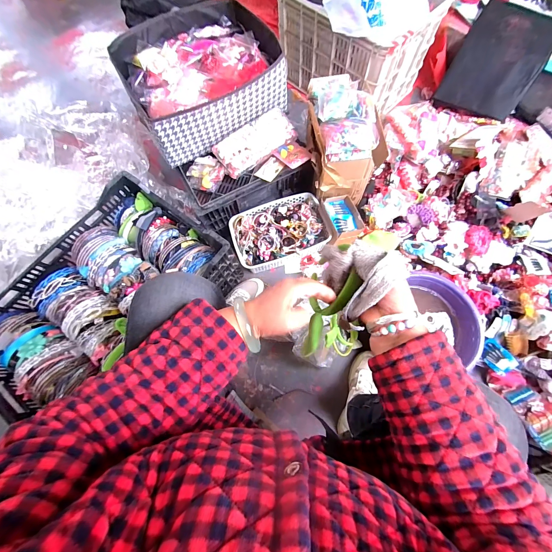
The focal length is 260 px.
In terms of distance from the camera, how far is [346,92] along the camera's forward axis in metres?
0.671

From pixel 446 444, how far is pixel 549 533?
0.292 feet

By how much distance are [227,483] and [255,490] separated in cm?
2.2

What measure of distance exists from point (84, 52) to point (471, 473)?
202.1 cm

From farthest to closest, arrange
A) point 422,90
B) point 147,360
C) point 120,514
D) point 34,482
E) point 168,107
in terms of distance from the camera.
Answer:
point 422,90 > point 168,107 > point 147,360 > point 34,482 > point 120,514

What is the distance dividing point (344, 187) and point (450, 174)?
482mm

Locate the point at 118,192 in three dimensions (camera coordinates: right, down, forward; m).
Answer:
(-0.450, -0.239, 0.755)

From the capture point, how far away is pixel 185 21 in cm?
77.3

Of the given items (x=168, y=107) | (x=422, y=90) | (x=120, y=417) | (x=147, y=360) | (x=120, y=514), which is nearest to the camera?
(x=120, y=514)

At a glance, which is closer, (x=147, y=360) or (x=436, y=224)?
(x=147, y=360)

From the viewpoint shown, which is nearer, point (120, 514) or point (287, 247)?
point (120, 514)

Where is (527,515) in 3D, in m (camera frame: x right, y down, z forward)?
(0.216, 0.205, 0.221)

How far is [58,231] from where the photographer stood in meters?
0.761

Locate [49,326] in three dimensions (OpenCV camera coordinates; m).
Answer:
(-0.587, 0.130, 0.688)

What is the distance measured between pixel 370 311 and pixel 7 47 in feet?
7.149

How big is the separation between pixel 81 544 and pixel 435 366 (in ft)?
1.013

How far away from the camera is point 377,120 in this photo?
0.709 metres

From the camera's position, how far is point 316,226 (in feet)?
2.687

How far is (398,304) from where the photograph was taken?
311 millimetres

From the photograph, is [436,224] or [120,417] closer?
[120,417]

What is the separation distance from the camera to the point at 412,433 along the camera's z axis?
0.902 ft

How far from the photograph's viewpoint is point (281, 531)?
0.164 m

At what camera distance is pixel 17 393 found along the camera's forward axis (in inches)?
25.18
